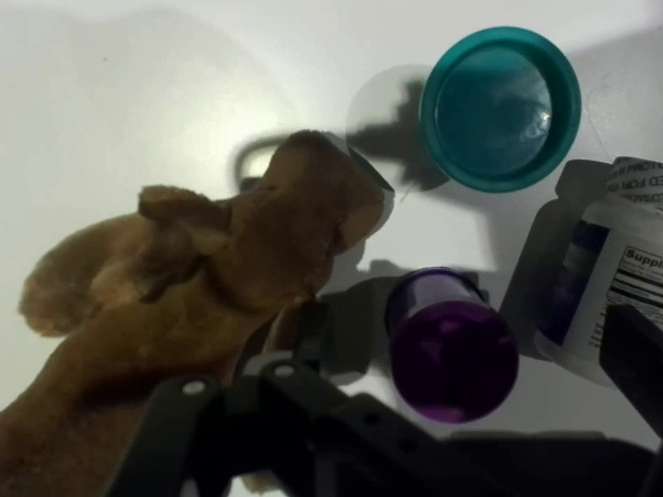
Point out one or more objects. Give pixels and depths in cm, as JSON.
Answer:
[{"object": "purple bottle", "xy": [454, 362], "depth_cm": 17.0}, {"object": "white bottle", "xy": [644, 277], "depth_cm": 17.1}]

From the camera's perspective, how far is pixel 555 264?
0.218 m

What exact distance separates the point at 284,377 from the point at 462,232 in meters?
0.130

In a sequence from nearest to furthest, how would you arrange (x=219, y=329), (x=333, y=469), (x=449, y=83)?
(x=333, y=469), (x=449, y=83), (x=219, y=329)

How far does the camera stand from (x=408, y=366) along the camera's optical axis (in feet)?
0.566

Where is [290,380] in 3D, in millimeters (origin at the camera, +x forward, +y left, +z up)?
(113, 9, -29)

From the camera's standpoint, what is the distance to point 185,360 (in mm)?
183

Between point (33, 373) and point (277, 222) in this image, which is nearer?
point (277, 222)

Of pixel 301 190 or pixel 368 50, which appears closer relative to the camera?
pixel 301 190

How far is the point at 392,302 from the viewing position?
21.5cm

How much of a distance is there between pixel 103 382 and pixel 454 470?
5.54 inches

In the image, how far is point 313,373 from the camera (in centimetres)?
11.5

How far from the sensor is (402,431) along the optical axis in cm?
8.8

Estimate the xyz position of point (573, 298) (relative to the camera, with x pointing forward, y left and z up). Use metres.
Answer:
(0.183, -0.091, -0.019)

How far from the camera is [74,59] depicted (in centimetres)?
21.9

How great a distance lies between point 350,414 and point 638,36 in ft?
0.649

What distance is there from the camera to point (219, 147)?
220mm

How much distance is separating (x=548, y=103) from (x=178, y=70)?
0.483ft
